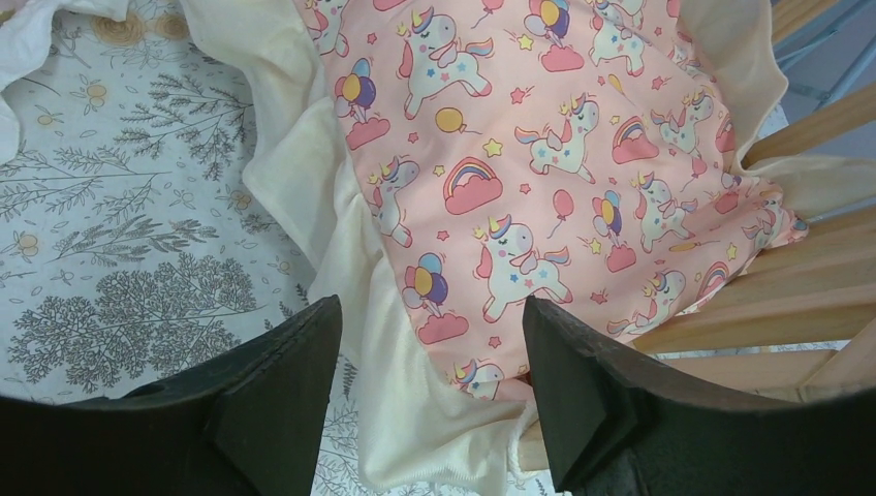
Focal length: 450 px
(1) Quick check: fingertips to the slat @ x=844, y=116, along the approach axis, how far? Measure in cm. Return JSON.
Solution: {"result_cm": 21.6}
(2) side-to-side offset of the slat @ x=844, y=116 from fingertips
Measure in cm. Return JSON. Count left as positive.
Solution: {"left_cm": -31.2}
